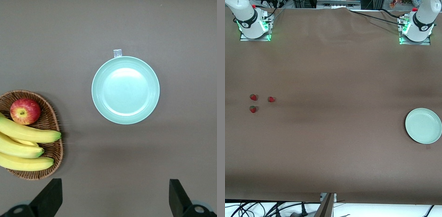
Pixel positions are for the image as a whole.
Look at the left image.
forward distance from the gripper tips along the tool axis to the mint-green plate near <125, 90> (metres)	0.390
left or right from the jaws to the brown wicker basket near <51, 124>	left
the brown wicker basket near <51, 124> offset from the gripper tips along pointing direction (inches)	15.0
